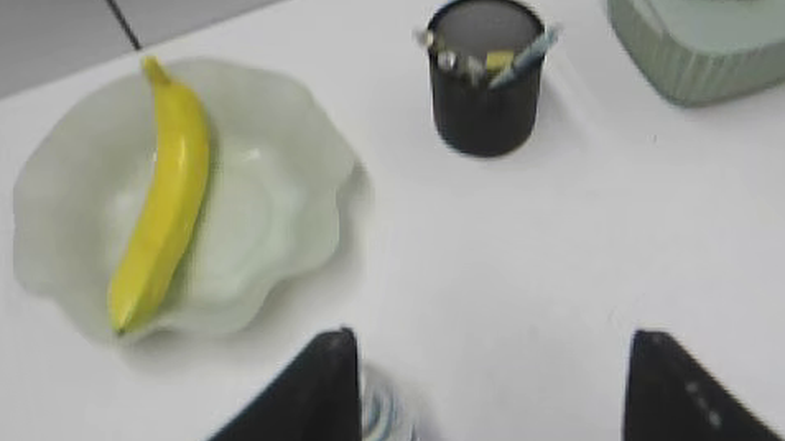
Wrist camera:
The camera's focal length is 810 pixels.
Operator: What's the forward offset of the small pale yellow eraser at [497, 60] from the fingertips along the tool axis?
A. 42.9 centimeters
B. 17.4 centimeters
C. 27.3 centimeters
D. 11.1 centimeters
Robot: A. 42.9 centimeters
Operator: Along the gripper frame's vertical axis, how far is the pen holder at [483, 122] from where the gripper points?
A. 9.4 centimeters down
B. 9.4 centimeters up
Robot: A. 9.4 centimeters down
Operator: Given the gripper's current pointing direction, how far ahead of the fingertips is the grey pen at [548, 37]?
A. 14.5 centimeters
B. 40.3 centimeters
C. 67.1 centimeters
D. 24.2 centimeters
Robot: B. 40.3 centimeters
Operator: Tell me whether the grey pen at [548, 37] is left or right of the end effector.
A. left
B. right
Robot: B. right
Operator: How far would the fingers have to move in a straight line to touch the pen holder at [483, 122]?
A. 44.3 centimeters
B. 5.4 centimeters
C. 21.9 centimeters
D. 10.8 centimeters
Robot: A. 44.3 centimeters
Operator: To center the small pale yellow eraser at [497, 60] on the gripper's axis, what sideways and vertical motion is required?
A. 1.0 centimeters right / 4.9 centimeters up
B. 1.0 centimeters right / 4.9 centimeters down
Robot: B. 1.0 centimeters right / 4.9 centimeters down
